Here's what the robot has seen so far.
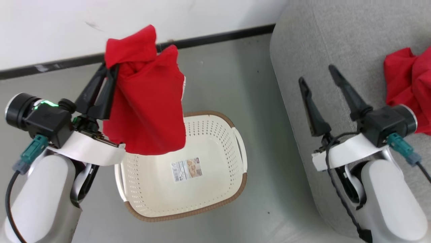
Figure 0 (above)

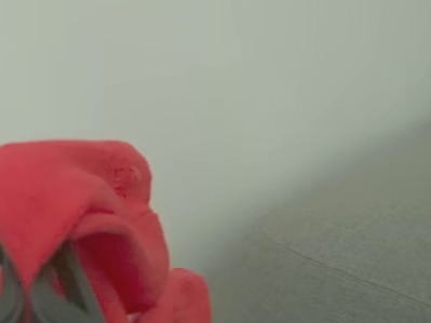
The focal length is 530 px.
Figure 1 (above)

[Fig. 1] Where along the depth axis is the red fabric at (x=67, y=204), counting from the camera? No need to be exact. approx. 9 cm
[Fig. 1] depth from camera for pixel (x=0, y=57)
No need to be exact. approx. 38 cm
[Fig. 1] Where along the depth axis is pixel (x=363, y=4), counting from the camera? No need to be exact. approx. 76 cm
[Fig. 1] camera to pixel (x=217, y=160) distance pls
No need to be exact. approx. 63 cm
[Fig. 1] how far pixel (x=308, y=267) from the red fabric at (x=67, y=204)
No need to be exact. approx. 44 cm
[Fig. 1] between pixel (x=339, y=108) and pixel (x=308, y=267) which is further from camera pixel (x=339, y=108)
